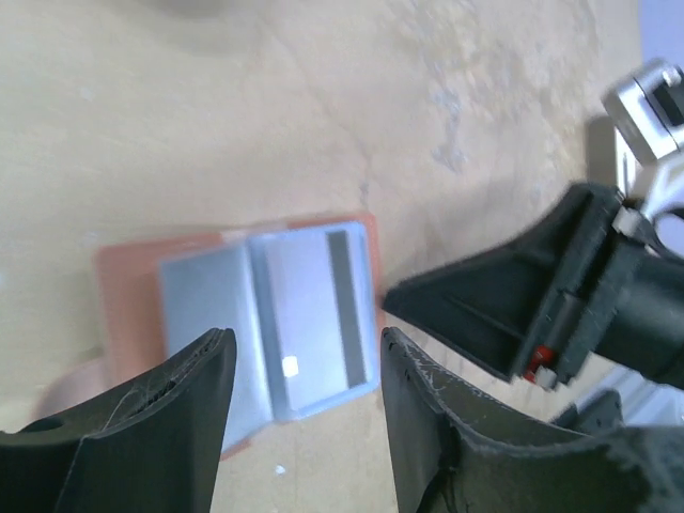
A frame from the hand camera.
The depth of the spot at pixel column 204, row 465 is 11cm.
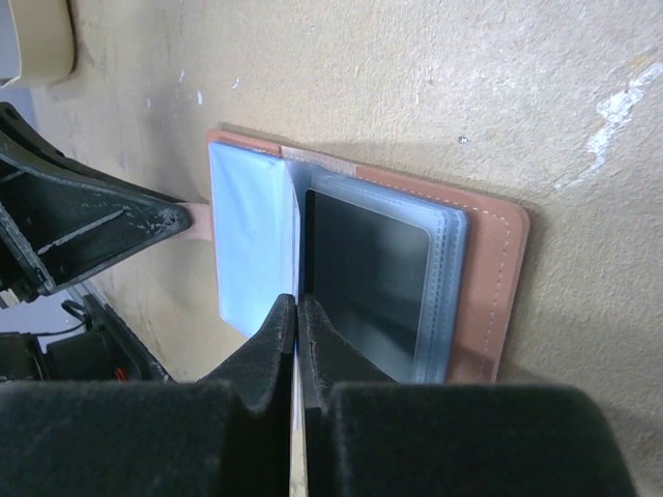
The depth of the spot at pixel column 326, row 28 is 15cm.
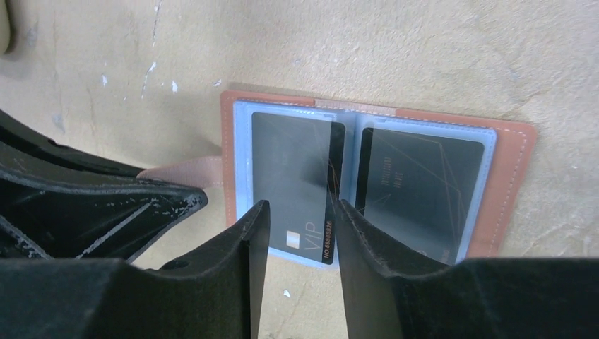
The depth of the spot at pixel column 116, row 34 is 21cm.
